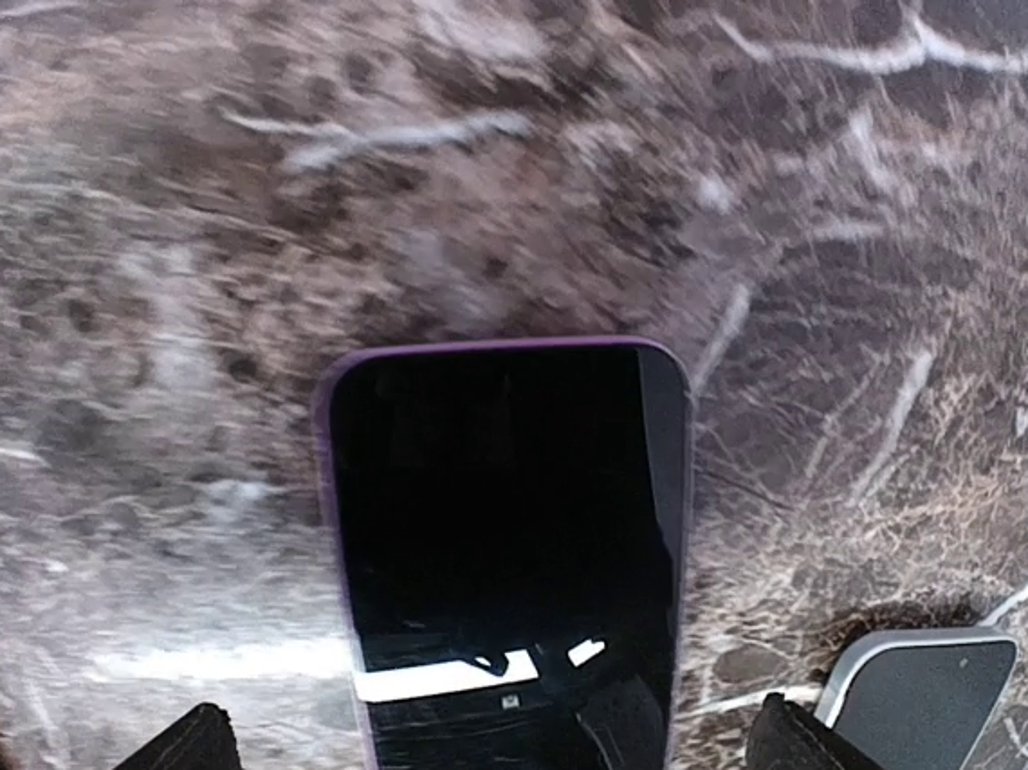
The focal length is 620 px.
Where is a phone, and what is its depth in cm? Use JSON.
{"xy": [507, 476], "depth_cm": 12.1}
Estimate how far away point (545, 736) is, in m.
0.135
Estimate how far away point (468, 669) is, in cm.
13.0
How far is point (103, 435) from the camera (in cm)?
11.8
